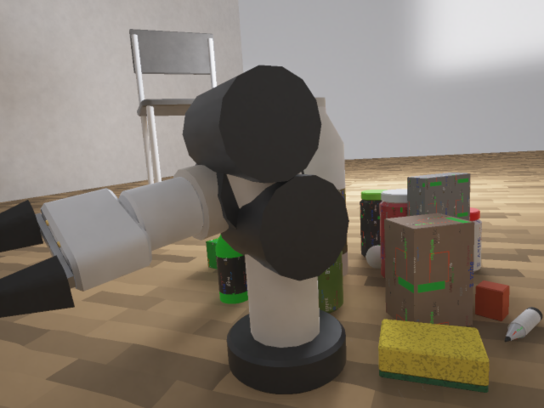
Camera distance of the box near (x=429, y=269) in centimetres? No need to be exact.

43 cm

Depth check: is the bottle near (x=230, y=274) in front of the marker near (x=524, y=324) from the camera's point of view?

no

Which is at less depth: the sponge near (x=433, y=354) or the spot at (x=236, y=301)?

the sponge near (x=433, y=354)

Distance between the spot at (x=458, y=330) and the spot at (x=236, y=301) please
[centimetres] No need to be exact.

31 cm

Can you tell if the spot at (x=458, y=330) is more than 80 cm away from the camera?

no

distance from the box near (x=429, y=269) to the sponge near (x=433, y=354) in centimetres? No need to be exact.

11 cm

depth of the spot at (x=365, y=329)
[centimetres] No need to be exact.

46 cm

